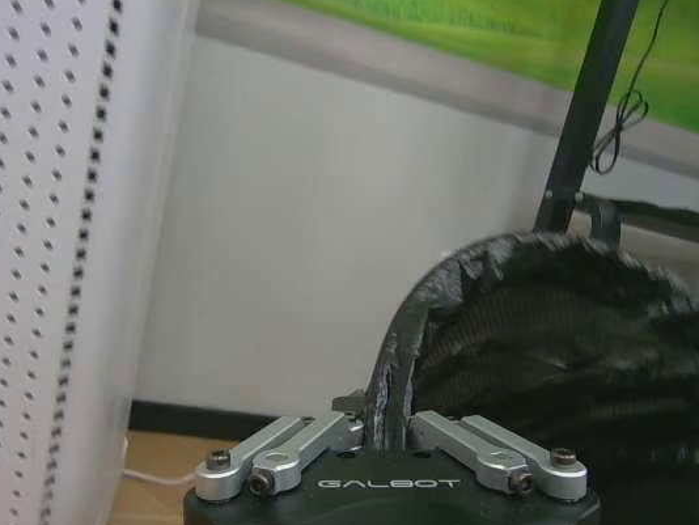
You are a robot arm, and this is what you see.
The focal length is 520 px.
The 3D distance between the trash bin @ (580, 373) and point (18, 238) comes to 36 cm.
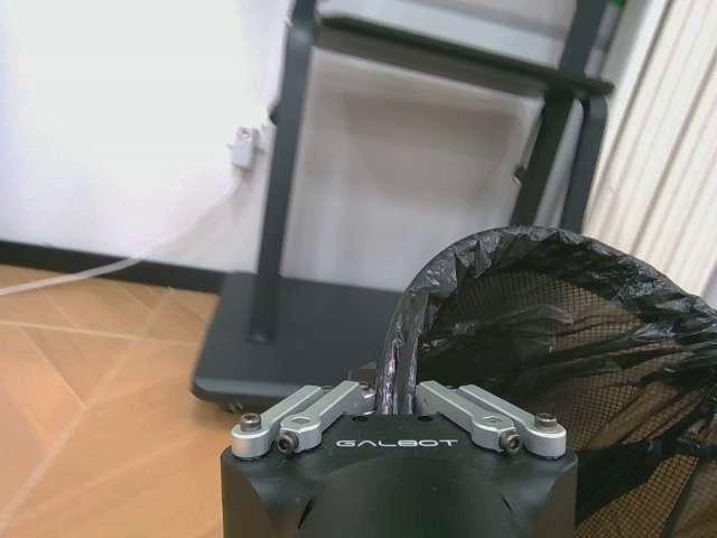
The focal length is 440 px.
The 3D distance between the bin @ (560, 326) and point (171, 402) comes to 61 cm.
